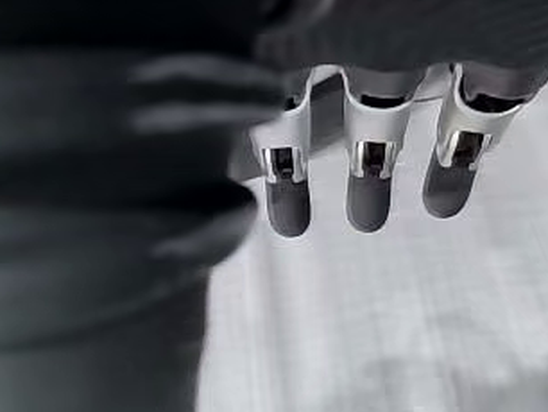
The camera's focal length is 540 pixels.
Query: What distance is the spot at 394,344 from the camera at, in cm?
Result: 57.3 cm.
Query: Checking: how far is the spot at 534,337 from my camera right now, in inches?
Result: 19.9 in.
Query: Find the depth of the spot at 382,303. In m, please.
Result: 0.598 m.
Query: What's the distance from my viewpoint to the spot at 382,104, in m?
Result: 0.125 m.
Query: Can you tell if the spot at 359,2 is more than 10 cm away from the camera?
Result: Nope.
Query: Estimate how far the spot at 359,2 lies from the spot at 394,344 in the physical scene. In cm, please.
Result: 55.2 cm.
